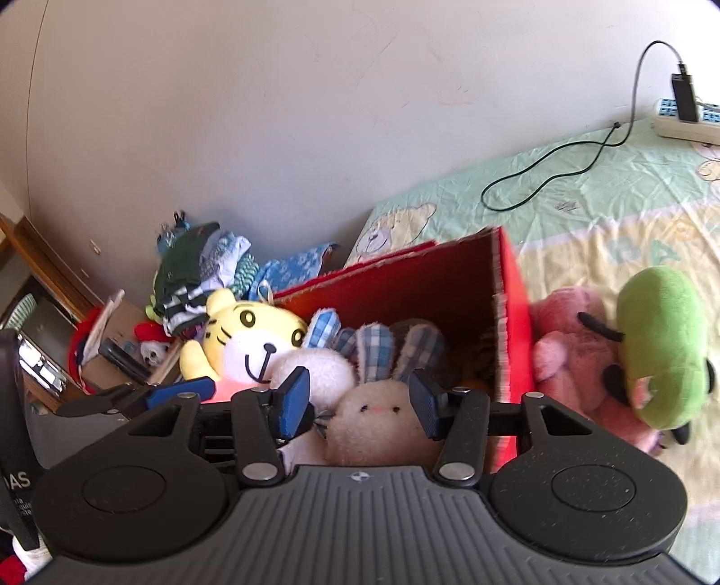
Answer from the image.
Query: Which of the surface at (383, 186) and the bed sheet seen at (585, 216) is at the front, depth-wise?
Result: bed sheet seen at (585, 216)
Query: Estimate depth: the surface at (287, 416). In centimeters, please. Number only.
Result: 9.5
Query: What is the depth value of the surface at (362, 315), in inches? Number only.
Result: 12.8
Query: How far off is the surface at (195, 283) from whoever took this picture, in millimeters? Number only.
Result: 694
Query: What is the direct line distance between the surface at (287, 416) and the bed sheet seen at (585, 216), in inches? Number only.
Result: 15.7
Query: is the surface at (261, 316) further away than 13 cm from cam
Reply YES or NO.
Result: YES
